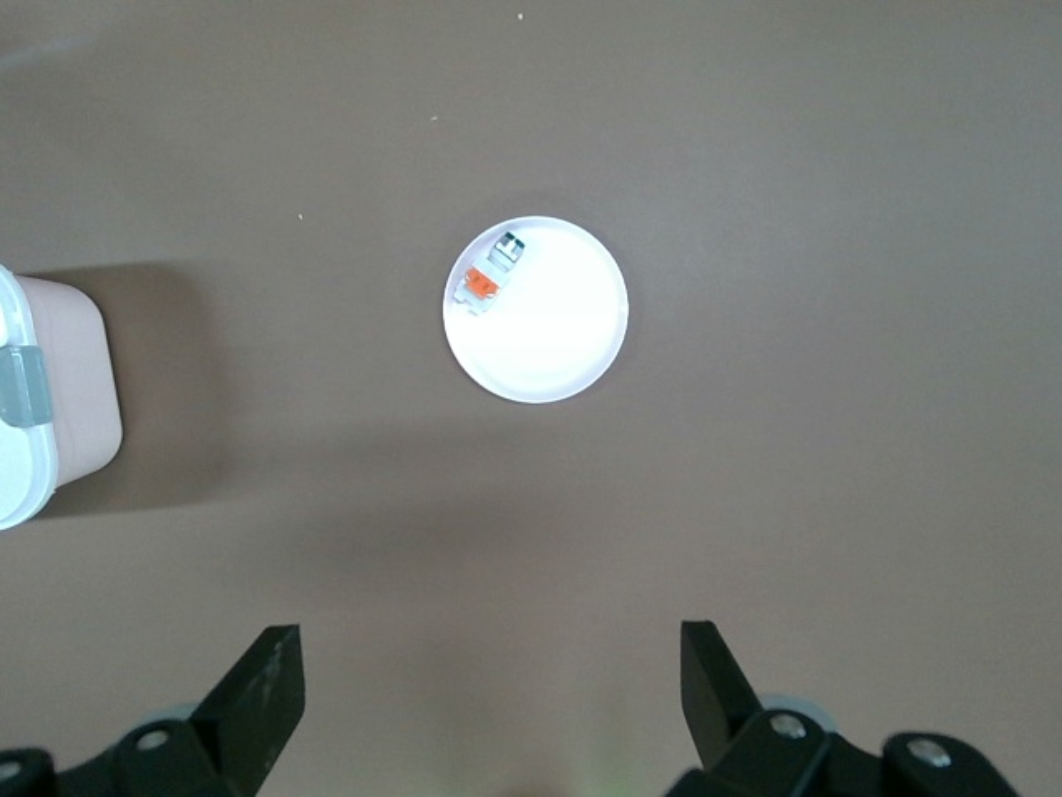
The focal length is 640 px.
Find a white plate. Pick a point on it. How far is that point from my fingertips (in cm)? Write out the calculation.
Where the fingertips would meet: pixel (492, 634), depth ≈ 16.4 cm
White plate: pixel (551, 332), depth ≈ 65.7 cm
Ahead = object depth − fingertip depth = 65.7 − 16.4 = 49.3 cm
Right of the fingertips ≈ 2.8 cm
Down from the fingertips ≈ -12.9 cm
Straight-line distance = √(ahead² + right² + down²) = √(49.3² + 2.8² + (-12.9)²) = 51.0 cm
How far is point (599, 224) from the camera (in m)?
0.647
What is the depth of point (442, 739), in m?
0.716
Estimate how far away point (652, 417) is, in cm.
66.9
